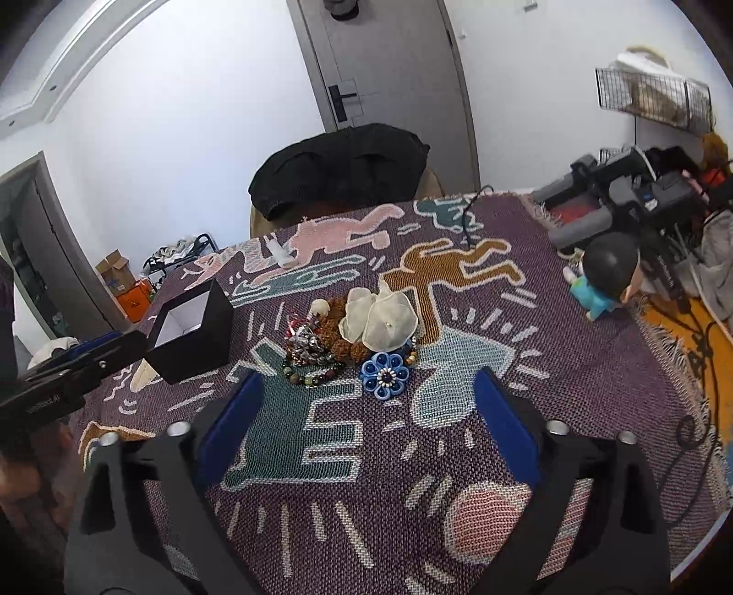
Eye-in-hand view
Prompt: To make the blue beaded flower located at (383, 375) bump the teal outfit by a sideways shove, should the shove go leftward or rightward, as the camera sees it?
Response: Rightward

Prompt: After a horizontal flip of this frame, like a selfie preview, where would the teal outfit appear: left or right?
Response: Left

